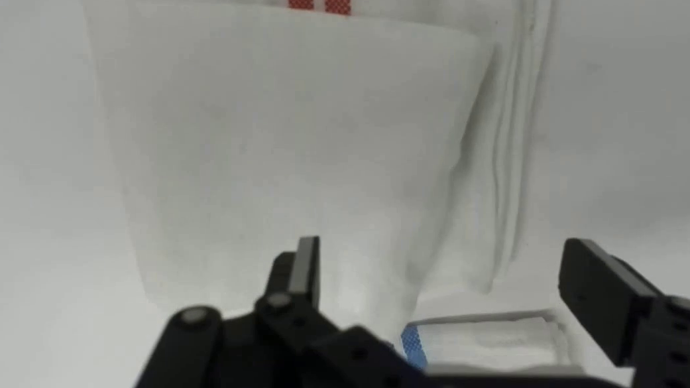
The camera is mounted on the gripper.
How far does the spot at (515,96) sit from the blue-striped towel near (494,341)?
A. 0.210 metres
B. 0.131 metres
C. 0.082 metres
B
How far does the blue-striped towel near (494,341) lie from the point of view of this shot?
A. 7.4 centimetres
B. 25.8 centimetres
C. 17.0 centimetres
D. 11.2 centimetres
B
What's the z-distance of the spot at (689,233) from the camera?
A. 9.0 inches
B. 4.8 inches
A
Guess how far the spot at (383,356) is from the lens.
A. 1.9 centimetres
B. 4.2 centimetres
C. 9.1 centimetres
C
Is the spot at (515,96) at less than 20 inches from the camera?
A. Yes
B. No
A
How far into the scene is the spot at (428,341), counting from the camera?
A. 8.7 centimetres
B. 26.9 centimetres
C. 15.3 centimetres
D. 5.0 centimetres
B
